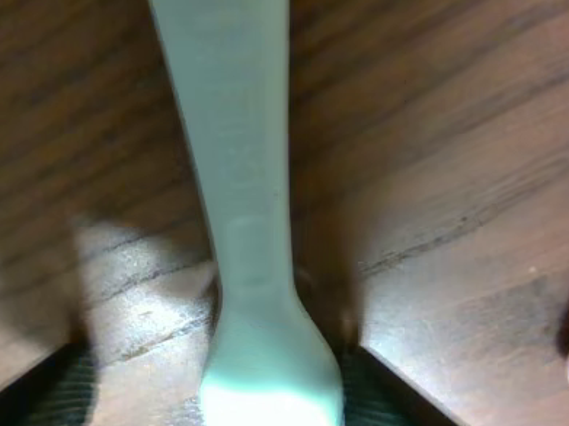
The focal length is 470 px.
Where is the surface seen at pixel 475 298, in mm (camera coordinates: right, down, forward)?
(35, 16, 95)

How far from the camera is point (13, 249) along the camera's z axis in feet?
0.255

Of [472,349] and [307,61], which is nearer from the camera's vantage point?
[307,61]

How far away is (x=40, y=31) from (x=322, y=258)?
0.192ft

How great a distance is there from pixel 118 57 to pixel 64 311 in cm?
5.0

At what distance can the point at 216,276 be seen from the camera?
0.086 m

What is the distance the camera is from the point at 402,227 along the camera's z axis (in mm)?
85

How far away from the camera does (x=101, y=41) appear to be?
0.064 m

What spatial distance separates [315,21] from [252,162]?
2.2cm

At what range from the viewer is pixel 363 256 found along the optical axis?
0.087 meters

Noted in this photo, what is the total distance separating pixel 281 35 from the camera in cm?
6.6

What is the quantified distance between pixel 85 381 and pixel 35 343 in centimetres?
1.3

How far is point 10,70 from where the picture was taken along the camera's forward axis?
0.064 meters

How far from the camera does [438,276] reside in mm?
91

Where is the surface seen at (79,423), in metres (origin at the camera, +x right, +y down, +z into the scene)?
(-0.039, 0.040, 0.086)

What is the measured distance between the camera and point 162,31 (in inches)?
2.49

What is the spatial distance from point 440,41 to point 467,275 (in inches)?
1.70

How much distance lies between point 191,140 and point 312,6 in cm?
2.5

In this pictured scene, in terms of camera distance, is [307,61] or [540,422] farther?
[540,422]

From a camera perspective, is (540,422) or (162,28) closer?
(162,28)

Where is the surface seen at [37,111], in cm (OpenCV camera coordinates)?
(-3.8, -1.6, 6.7)

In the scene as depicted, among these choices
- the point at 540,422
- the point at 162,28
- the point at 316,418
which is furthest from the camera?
the point at 540,422

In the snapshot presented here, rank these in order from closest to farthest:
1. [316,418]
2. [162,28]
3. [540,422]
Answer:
[162,28] < [316,418] < [540,422]
